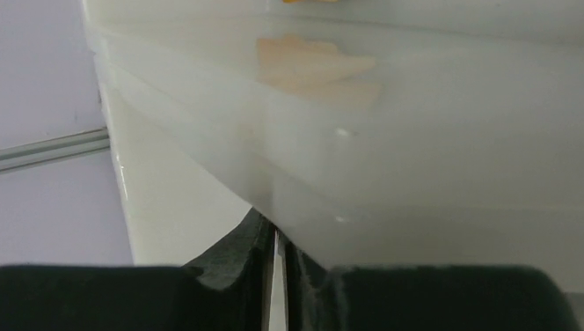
extra depth of the point at (32, 216) over the point at (217, 8): 441 millimeters
extra depth of the point at (42, 119) over the point at (565, 9): 497 millimeters
extra depth of the point at (250, 11) over the point at (493, 30): 62 millimeters
the point at (205, 265) camera range: 80 millimeters
